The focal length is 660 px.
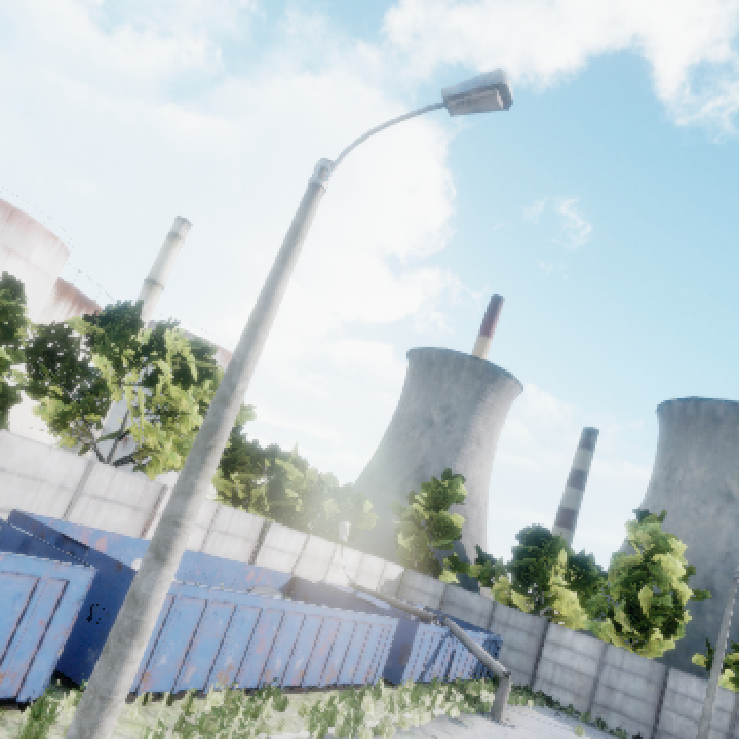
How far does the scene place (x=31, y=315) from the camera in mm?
48484

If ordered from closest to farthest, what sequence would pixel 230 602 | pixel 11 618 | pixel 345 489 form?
1. pixel 11 618
2. pixel 230 602
3. pixel 345 489

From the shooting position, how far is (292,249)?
9.04 meters

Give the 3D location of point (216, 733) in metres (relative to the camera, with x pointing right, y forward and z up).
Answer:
(-2.63, 11.12, -6.26)

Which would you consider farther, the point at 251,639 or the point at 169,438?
the point at 169,438

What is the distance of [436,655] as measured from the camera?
24.7 meters

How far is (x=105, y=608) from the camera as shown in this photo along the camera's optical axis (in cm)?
1183

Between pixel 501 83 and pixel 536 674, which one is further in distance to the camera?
pixel 536 674

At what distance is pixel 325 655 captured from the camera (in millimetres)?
17684

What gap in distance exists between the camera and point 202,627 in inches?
515

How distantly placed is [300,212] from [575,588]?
35488 millimetres

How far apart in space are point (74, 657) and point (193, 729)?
2530 mm

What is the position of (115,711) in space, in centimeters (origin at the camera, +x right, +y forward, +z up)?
(-295, 752, -398)

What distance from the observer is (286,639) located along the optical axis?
15.9m

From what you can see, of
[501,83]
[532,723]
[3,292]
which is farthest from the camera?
[532,723]

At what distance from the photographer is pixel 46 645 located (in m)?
10.0

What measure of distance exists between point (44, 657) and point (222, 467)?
1894cm

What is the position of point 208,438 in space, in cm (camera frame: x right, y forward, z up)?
(-205, 828, -89)

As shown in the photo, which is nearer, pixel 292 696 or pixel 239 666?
pixel 239 666

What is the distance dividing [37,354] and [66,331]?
1.56 metres

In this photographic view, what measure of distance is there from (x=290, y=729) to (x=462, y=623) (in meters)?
21.0

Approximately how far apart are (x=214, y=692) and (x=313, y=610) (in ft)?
12.3

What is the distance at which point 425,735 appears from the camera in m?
17.6
